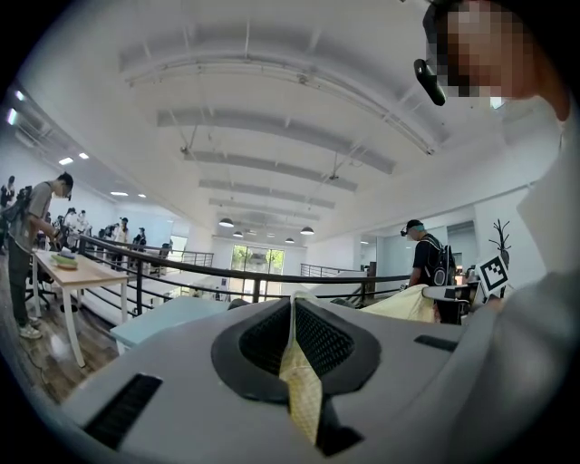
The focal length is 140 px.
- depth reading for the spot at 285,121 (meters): 2.25
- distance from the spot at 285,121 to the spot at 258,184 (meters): 2.98
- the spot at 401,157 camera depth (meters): 2.58
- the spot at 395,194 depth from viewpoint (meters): 3.28
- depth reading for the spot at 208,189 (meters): 5.28
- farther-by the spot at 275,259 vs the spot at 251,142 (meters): 4.09
